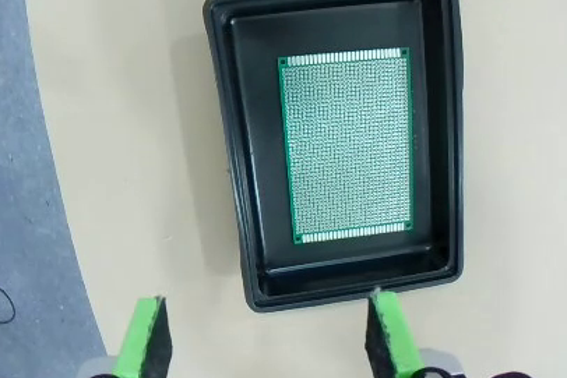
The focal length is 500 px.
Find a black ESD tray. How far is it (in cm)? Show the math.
Position in the image: (260, 24)
Opposite edges: (228, 154), (460, 119)
Apparent size = sqrt((460 - 228)^2 + (154 - 119)^2) = 235 px
True size ≈ 13.3 cm
Distance = focal length * true size / apparent size = 500 * 13.3 / 235 = 28.3 cm
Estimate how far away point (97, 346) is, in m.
1.346
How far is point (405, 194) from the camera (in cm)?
31.4
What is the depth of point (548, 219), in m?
0.330
